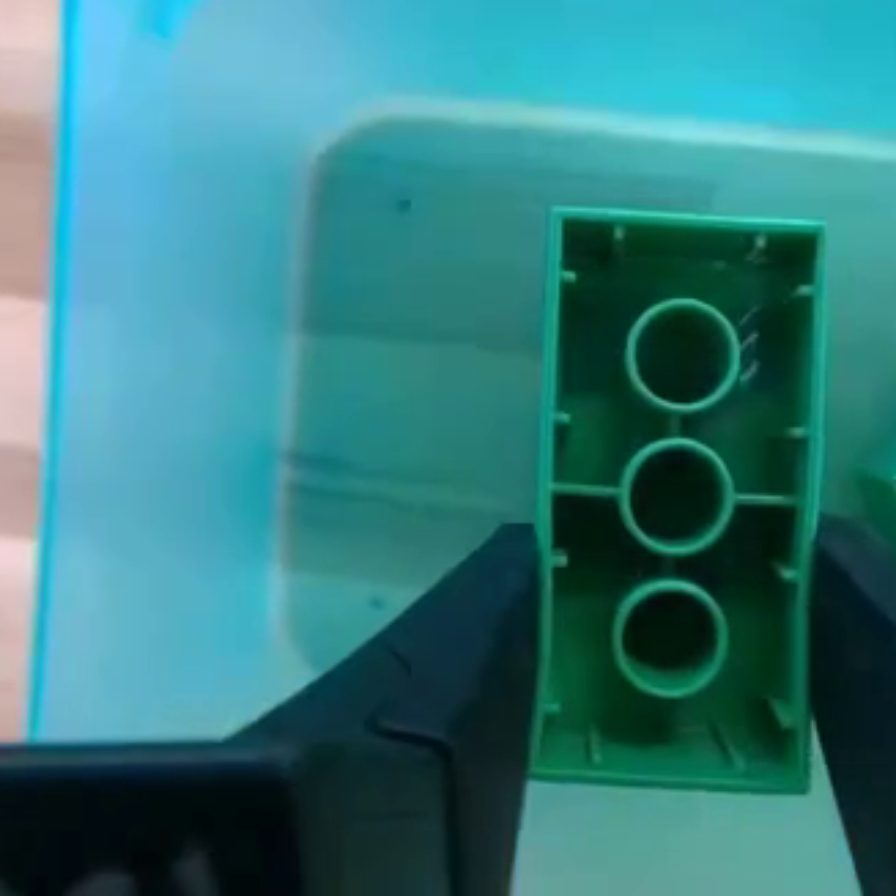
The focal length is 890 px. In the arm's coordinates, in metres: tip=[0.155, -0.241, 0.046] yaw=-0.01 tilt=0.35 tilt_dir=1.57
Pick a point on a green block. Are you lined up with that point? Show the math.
Green block: pixel (680, 469)
Where the gripper would land: (668, 556)
Error right in the picture ≈ 0.001 m
Error up in the picture ≈ 0.011 m
Picture right, in the arm's axes = (cos(yaw), sin(yaw)) = (cos(-0.01), sin(-0.01)) = (1.000, -0.010)
Picture up, in the arm's axes = (-sin(yaw), cos(yaw)) = (0.010, 1.000)
Move = error right * picture right + error up * picture up = 0.001 * (1.000, -0.010) + 0.011 * (0.010, 1.000) = (0.001, 0.011) m
Target = tip + move = (0.155, -0.241) + (0.001, 0.011) = (0.156, -0.230) m
Length of the move = sqrt(0.001^2 + 0.011^2) = 0.011 m
Lined up (within 0.02 m)? 0.011 < 0.02, so yes
